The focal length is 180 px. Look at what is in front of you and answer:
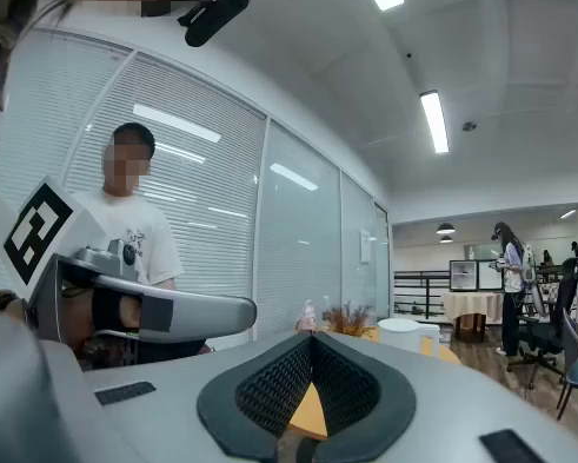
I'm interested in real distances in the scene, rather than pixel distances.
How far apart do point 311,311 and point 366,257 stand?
161.4cm

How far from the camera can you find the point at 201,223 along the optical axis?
976mm

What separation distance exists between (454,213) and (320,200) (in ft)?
9.733

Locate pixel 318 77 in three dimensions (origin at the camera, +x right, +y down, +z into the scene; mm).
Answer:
(346, -2186, 2078)

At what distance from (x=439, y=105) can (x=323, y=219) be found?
1.809m

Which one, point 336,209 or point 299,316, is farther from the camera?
point 336,209

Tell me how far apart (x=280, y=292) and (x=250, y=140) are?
1.138 metres

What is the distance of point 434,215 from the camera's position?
9.368 feet

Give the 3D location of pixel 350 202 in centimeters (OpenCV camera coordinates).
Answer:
(78.1, -38.8, 219.7)

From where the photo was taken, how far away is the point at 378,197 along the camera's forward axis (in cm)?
301.9

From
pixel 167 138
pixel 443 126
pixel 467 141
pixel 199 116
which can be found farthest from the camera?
pixel 467 141

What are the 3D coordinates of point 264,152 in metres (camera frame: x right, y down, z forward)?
(-0.194, -0.596, 1.306)

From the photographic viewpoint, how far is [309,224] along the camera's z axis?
157.4cm

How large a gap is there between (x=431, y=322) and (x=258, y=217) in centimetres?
371.4

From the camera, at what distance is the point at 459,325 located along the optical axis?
1.770 metres

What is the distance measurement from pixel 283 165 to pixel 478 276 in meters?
2.981

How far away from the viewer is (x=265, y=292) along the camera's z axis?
3.839ft

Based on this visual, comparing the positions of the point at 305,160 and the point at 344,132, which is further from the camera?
the point at 344,132

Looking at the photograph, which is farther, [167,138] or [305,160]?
[305,160]

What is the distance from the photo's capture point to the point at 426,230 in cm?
453.3

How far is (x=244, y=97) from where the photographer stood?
124.5 centimetres

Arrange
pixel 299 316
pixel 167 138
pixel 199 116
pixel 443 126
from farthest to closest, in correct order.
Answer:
1. pixel 443 126
2. pixel 299 316
3. pixel 199 116
4. pixel 167 138

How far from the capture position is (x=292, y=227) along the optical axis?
1.427 metres
